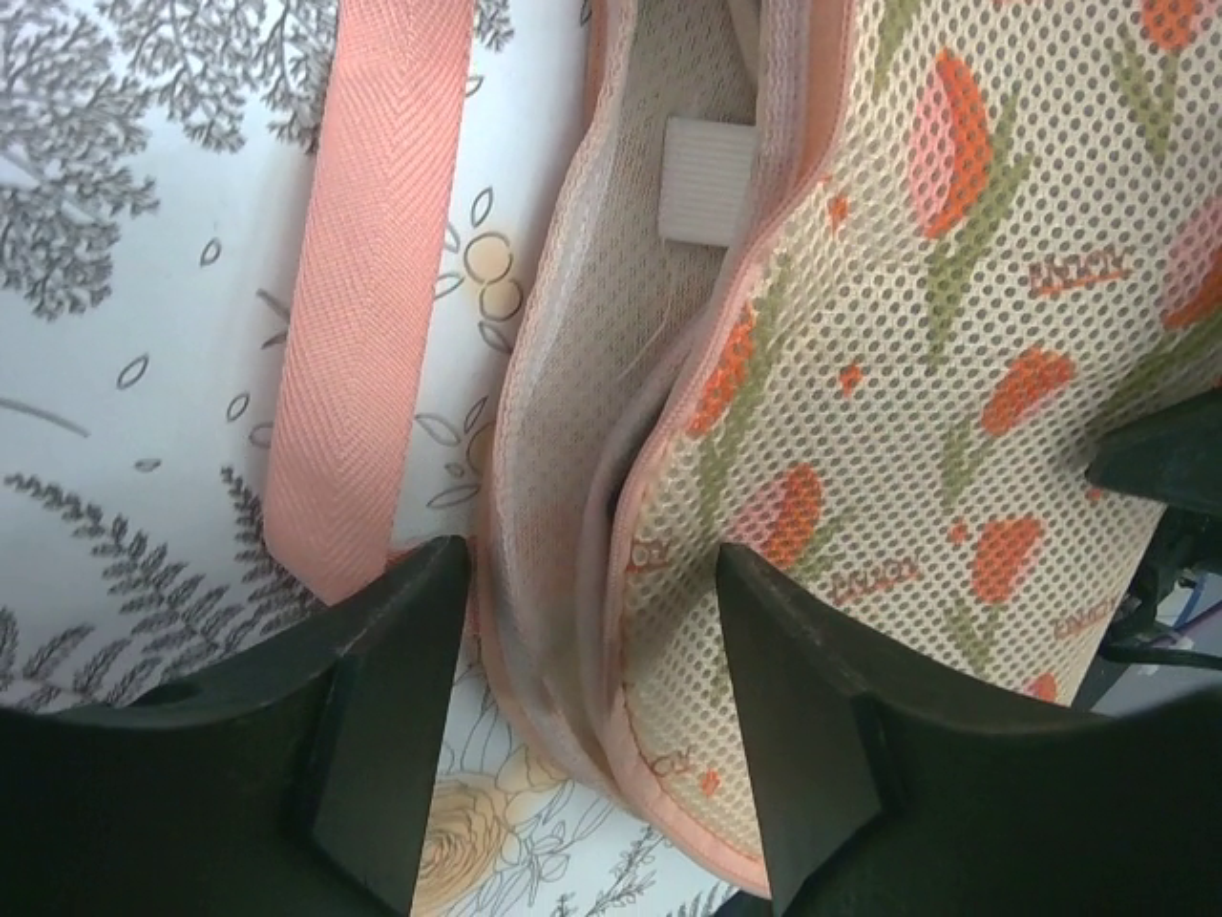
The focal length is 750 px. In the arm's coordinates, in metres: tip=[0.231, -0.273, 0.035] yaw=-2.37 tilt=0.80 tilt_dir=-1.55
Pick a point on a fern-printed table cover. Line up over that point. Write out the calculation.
Fern-printed table cover: pixel (159, 119)
Going straight down, the gripper lands at: (589, 556)
Offset right in the picture ~ -0.061 m
Offset up in the picture ~ 0.078 m
Picture right, in the arm's axes = (cos(yaw), sin(yaw)) = (cos(-2.37), sin(-2.37)) = (-0.717, -0.697)
Picture up, in the arm's axes = (-sin(yaw), cos(yaw)) = (0.697, -0.717)
Move = offset right * picture right + offset up * picture up = -0.061 * (-0.717, -0.697) + 0.078 * (0.697, -0.717) = (0.098, -0.013) m
New position = tip + move = (0.231, -0.273) + (0.098, -0.013) = (0.329, -0.286) m
Distance to move = sqrt(0.098**2 + (-0.013)**2) = 0.099 m
Lined up before the move (within 0.02 m)? 0.099 >= 0.02, so no
